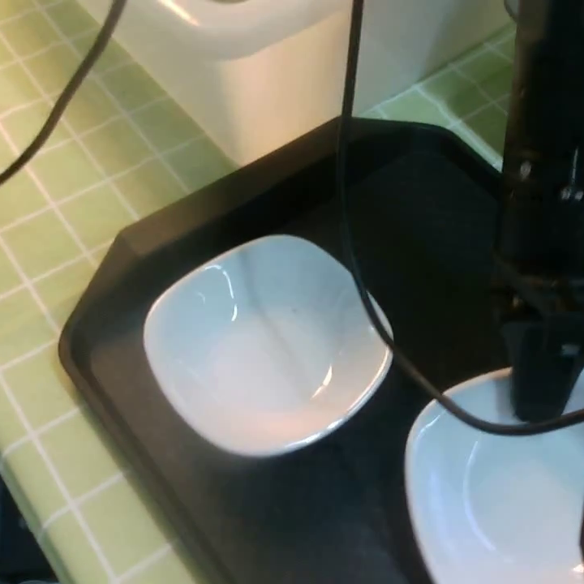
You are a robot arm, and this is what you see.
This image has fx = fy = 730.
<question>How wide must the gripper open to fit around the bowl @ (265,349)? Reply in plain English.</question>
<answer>Side to side, the width of the bowl @ (265,349) is about 0.121 meters.</answer>
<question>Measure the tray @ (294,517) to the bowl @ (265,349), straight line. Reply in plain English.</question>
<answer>A straight line from the tray @ (294,517) to the bowl @ (265,349) would be 0.100 meters long.</answer>
